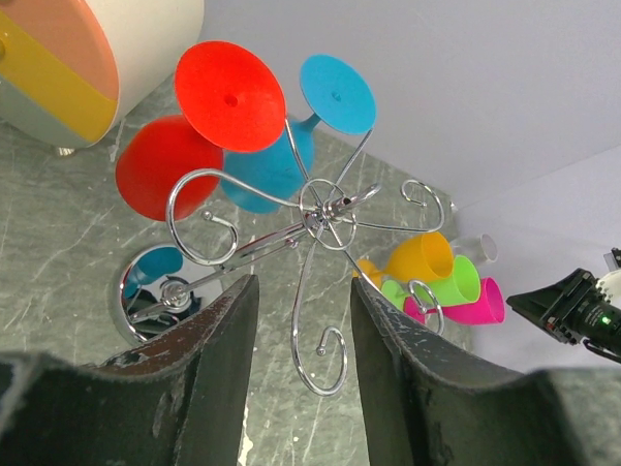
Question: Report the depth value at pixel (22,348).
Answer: 41.5 cm.

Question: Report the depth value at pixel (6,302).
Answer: 41.8 cm.

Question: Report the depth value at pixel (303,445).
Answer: 58.0 cm.

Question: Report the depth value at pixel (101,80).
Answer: 36.0 cm.

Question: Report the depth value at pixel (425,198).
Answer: 101.1 cm.

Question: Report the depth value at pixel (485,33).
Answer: 61.1 cm.

